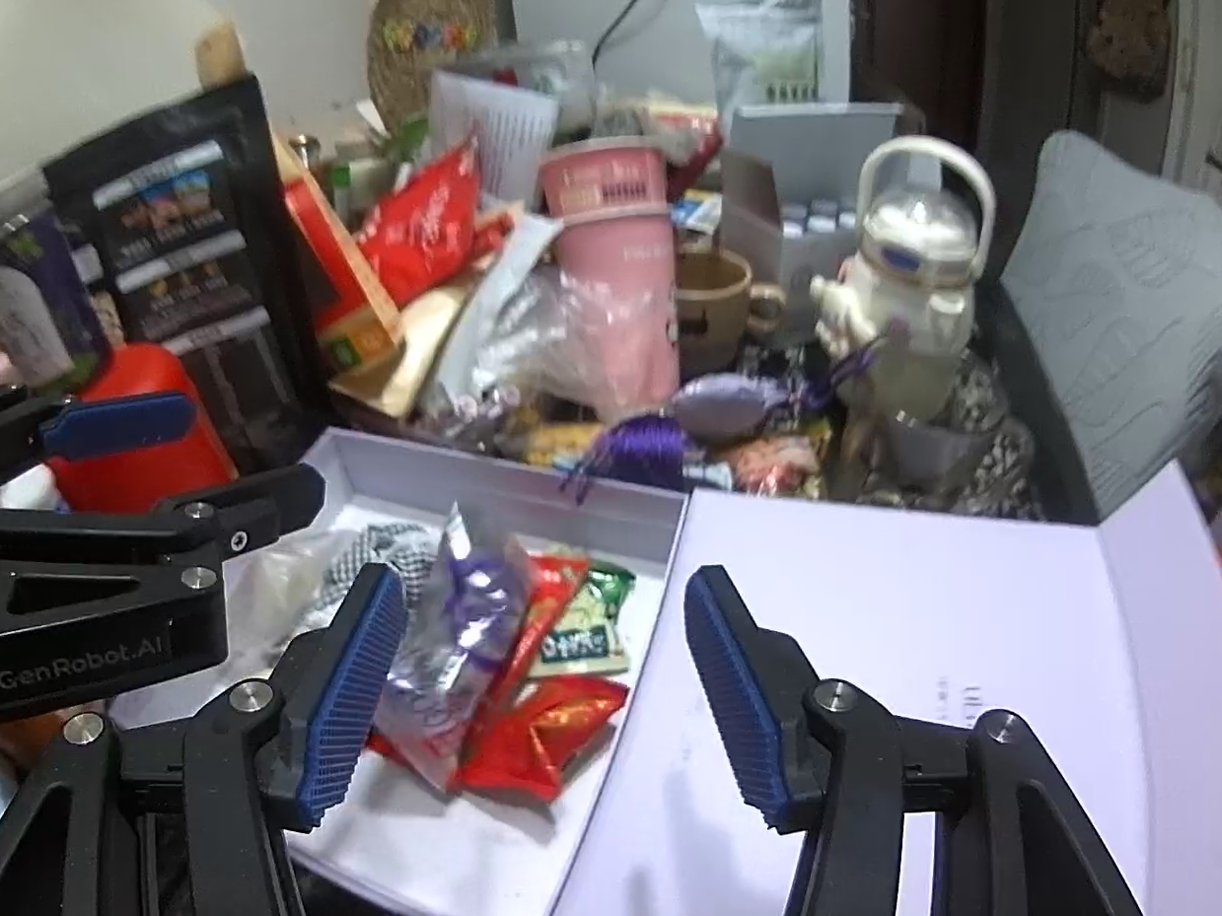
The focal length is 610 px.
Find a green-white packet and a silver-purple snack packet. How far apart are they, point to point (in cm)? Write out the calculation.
Green-white packet: pixel (582, 631), depth ≈ 28.3 cm
Silver-purple snack packet: pixel (458, 631), depth ≈ 24.0 cm
Gap across the image ≈ 5.7 cm
Depth gap = 28.3 - 24.0 = 4.3 cm
Distance = sqrt(gap across the image^2 + depth gap^2) = sqrt(5.7^2 + 4.3^2) = 7.1 cm
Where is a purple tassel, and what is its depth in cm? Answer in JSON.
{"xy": [634, 446], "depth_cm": 30.5}
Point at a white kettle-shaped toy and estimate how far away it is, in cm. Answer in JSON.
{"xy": [899, 272], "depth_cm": 31.6}
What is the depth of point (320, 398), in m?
0.381
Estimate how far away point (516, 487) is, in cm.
32.6
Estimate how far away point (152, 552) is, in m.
0.107
